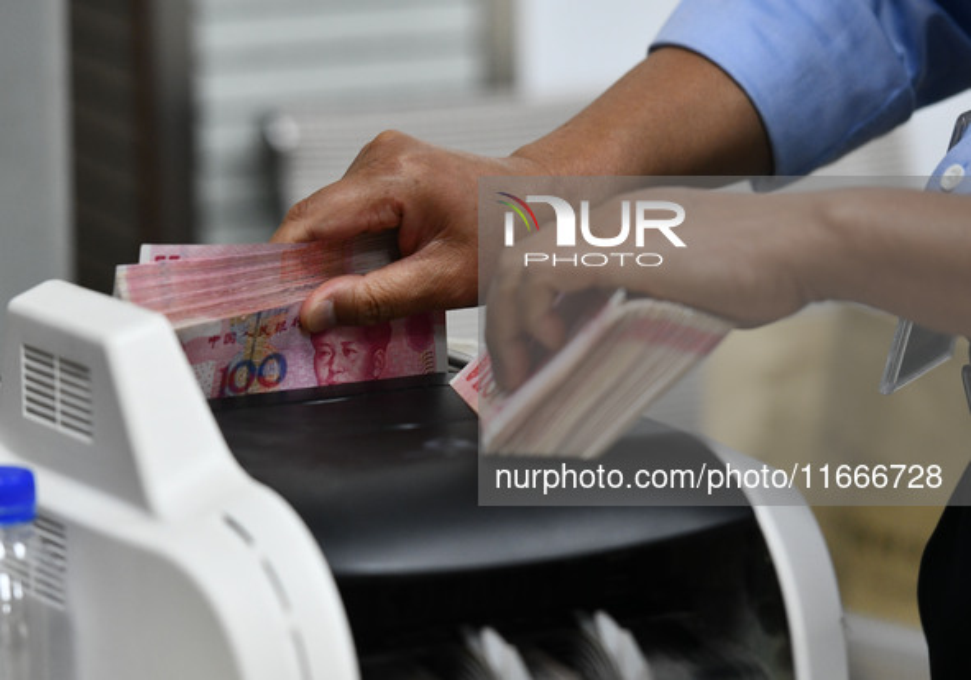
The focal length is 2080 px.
- viewer distance to the 100 yuan banknote @ column 309, row 353: 96.2 cm.
- sensor-to-banknote bundle @ column 266, row 319 distance: 94.0 cm.
- the spot at column 450, row 555 range from camera: 83.3 cm.
- the 100 yuan banknote @ column 309, row 353 → the spot at column 450, row 555 length: 16.6 cm.
